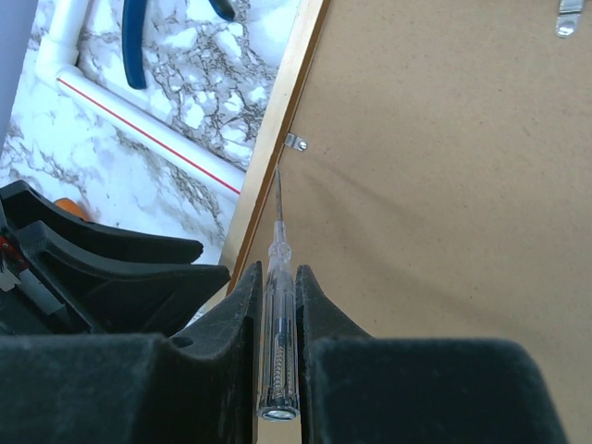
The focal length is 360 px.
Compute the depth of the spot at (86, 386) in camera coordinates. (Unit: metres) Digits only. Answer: 0.031
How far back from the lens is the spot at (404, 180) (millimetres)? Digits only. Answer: 201
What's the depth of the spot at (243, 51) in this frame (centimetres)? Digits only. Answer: 29.8
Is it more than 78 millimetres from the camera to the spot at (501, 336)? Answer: Yes.
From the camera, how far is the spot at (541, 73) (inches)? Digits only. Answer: 6.5
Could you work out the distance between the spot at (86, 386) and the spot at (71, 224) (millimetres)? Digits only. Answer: 207
